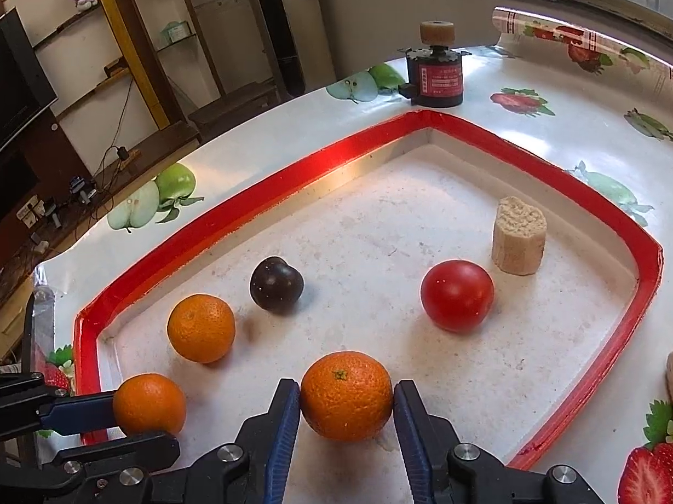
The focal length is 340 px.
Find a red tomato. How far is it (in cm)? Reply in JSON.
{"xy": [457, 292], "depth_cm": 13.5}
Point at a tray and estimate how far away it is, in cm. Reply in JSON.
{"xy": [399, 198], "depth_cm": 21.1}
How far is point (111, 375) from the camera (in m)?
0.173
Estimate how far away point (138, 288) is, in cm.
19.0
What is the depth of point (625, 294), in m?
0.141
